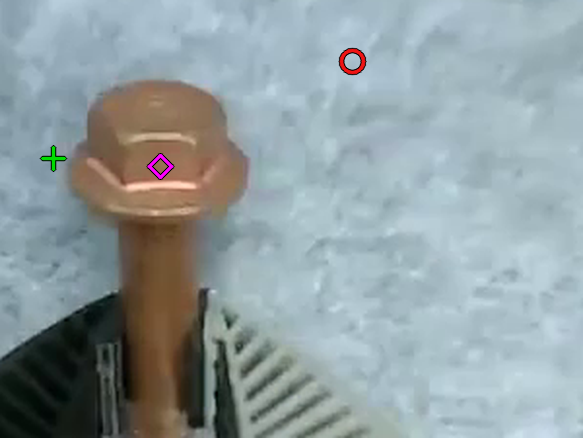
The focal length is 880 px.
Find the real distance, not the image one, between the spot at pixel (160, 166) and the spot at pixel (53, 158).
0.024 metres
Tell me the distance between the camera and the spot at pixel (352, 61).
0.108 metres
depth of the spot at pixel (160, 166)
0.093 metres
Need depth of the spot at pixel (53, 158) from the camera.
0.110 metres
